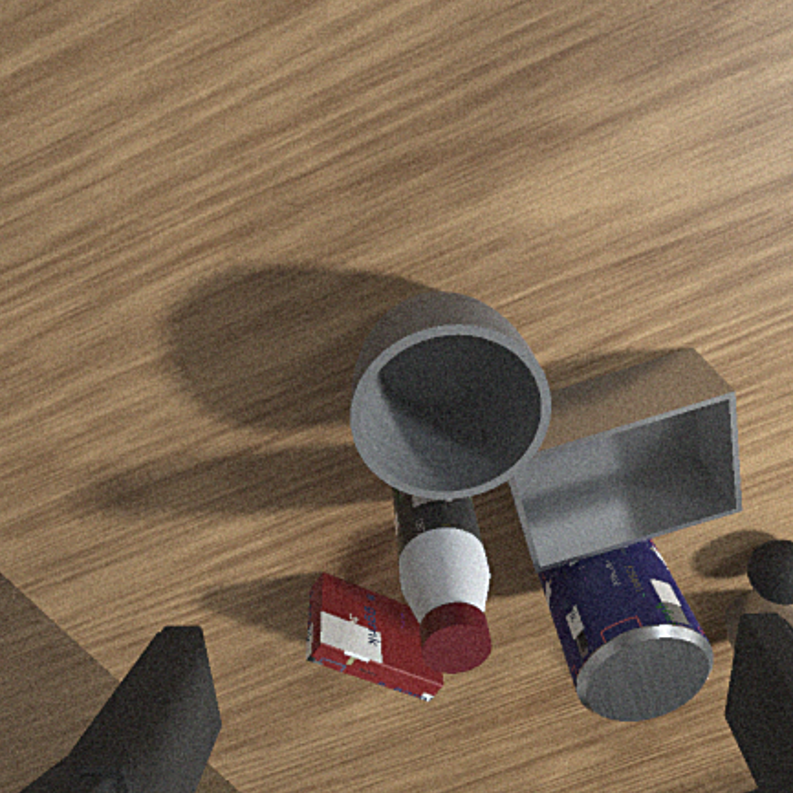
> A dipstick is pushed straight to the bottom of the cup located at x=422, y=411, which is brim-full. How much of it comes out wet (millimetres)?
65 mm
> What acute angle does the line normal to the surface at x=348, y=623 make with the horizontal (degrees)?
0°
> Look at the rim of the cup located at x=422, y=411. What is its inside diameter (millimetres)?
79 mm
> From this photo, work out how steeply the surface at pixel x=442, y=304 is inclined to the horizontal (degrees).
84°
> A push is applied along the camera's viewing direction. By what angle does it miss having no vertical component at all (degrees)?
61°
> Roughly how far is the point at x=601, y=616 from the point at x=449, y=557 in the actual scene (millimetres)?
100 mm
